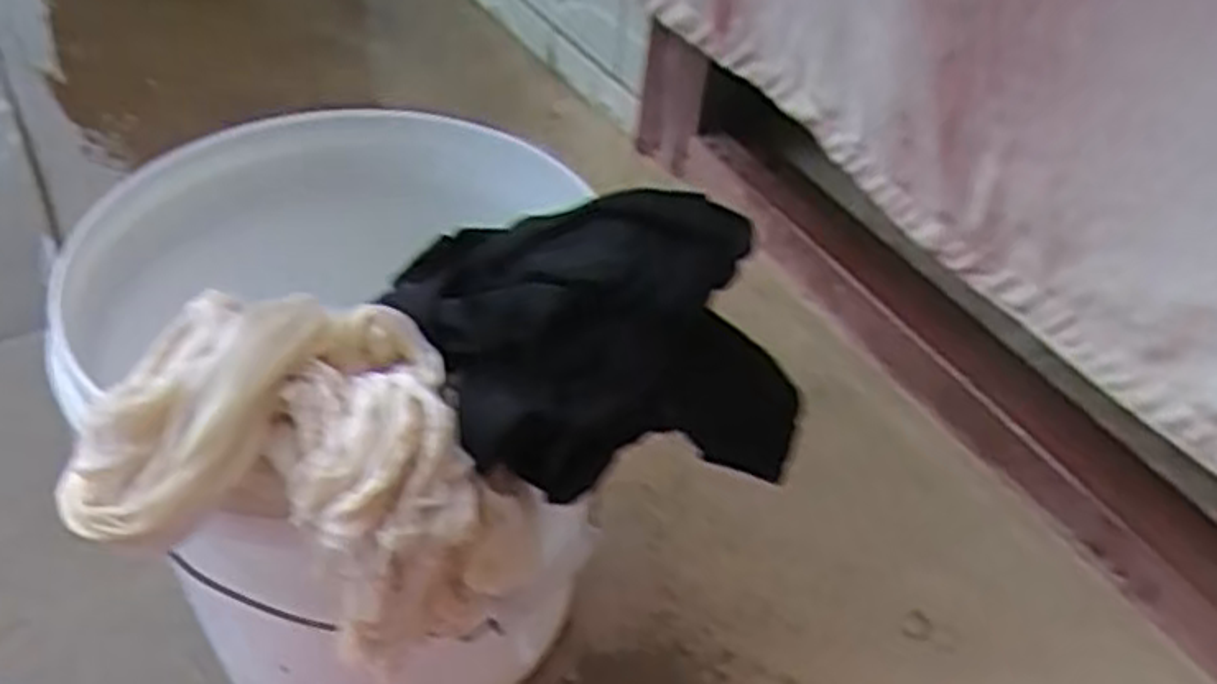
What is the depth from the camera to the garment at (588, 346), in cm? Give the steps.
Edge pixels: (379, 298), (781, 475)
Real span across the line of sight: about 17.7 cm
Span in the image = sqrt((781 - 379)^2 + (475 - 298)^2) = 439 px
Focal length: about 1010 px
Depth = focal length * real span / span in the image = 1010 * 17.7 / 439 = 40.7 cm
